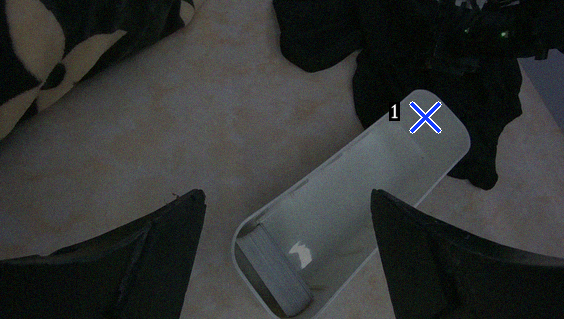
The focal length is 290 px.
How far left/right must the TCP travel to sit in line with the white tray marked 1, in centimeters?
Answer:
19.6 cm right.
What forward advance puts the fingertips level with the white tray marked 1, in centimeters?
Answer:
22.6 cm.
